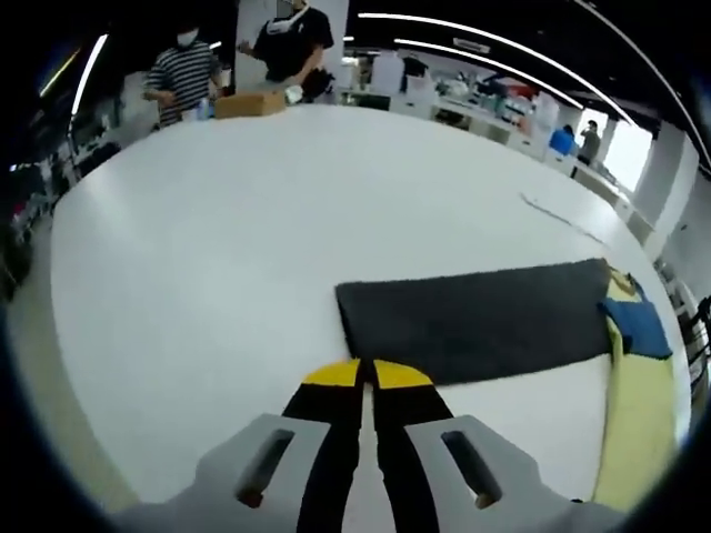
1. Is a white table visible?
yep
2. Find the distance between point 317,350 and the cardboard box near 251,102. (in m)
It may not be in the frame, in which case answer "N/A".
0.899
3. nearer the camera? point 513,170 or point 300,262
point 300,262
